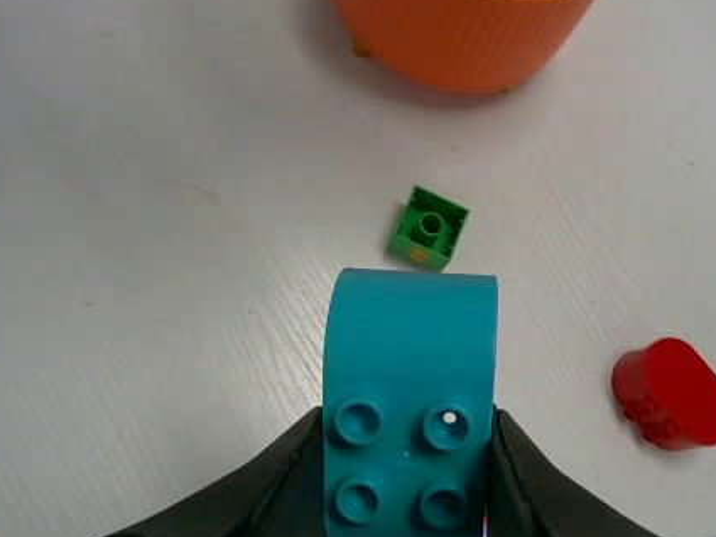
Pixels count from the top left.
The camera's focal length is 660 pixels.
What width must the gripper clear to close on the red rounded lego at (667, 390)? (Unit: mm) 63
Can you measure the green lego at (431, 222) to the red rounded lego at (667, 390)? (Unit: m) 0.15
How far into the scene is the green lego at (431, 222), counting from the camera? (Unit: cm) 34
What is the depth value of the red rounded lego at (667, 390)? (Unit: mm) 341
